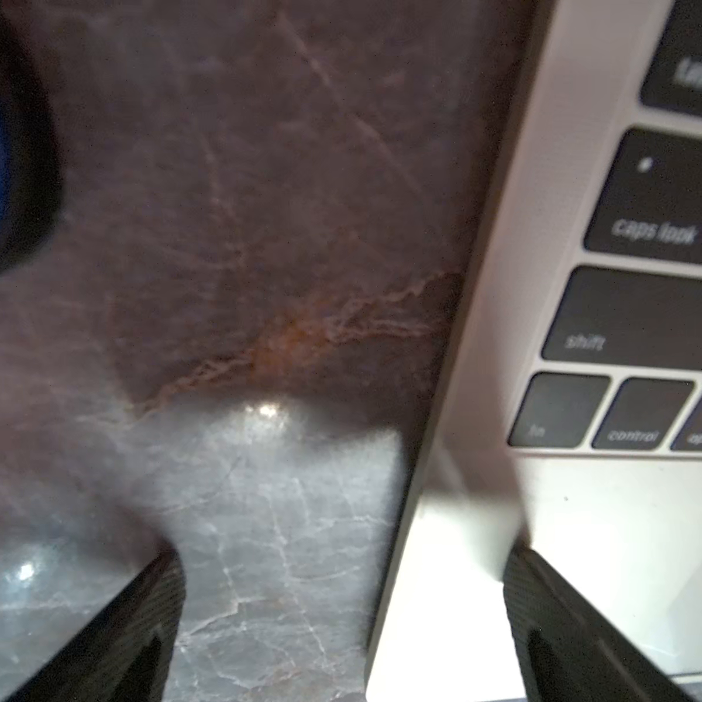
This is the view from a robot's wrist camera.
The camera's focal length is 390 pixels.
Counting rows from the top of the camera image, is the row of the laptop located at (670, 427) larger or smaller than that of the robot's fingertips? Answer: Smaller
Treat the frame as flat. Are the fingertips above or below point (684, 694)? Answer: Above
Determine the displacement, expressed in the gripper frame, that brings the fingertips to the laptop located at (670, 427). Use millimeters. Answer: Right 67 millimeters, up 37 millimeters, forward 3 millimeters
